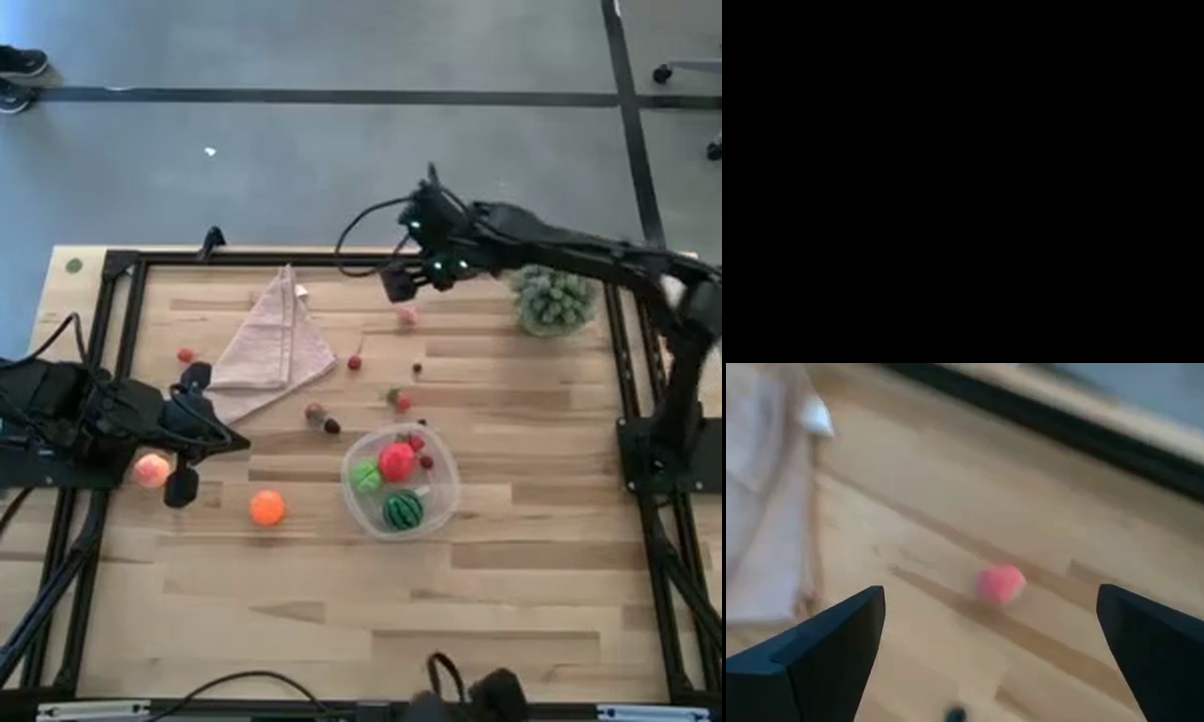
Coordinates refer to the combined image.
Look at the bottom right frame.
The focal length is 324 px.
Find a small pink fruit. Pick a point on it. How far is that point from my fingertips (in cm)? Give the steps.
Where the fingertips would meet: pixel (996, 599), depth ≈ 10.9 cm
Small pink fruit: pixel (1000, 582), depth ≈ 22.7 cm
Ahead = object depth - fingertip depth = 22.7 - 10.9 = 11.8 cm
Right of the fingertips ≈ 1.4 cm
Down from the fingertips ≈ 0.9 cm
Straight-line distance = √(ahead² + right² + down²) = √(11.8² + 1.4² + 0.9²) = 11.9 cm
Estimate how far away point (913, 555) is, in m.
0.240
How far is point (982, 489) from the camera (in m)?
0.235
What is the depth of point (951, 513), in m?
0.238
